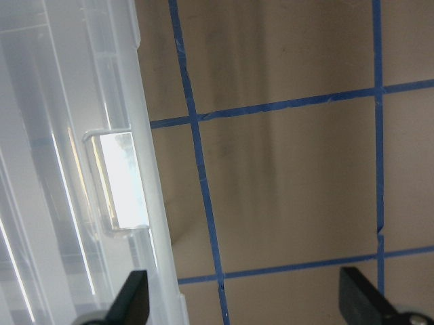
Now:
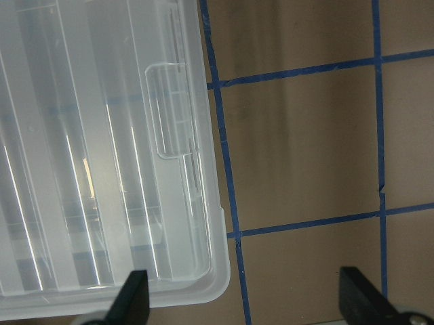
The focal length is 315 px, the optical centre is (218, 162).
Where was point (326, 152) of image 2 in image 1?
[318, 191]
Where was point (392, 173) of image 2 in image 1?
[392, 214]
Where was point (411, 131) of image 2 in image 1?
[415, 168]
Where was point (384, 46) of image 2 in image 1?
[386, 75]
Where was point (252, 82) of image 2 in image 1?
[234, 116]
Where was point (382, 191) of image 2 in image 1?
[381, 233]
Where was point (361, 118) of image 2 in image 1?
[357, 154]
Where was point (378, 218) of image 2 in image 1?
[376, 261]
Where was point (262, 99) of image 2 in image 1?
[245, 134]
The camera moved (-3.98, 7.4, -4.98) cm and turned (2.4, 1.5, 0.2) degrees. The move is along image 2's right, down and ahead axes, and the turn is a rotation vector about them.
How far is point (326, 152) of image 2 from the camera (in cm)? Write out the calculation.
Same point in image 1: (318, 191)
Lens distortion: small
Without the rotation = (318, 191) rotated by (-2.4, -1.5, -0.2) degrees = (310, 204)
Shift in y = 204 - 152 = 52 px
Pixels from centre = 204 - 162 = 42 px
Depth = (focal length × move down - pixels from centre × move ahead) / shift = (315 × 7.4 - 42 × (-4.98)) / 52 = (2331 - (-209.16)) / 52 = 2540.16 / 52 = 48.8 cm
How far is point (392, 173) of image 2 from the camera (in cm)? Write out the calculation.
Same point in image 1: (392, 214)
Lens distortion: small
Without the rotation = (392, 214) rotated by (-2.4, -1.5, -0.2) degrees = (383, 226)
Shift in y = 226 - 173 = 53 px
Pixels from centre = 226 - 162 = 64 px
Depth = (focal length × move down - pixels from centre × move ahead) / shift = (315 × 7.4 - 64 × (-4.98)) / 53 = (2331 - (-318.72)) / 53 = 2649.72 / 53 = 50.0 cm
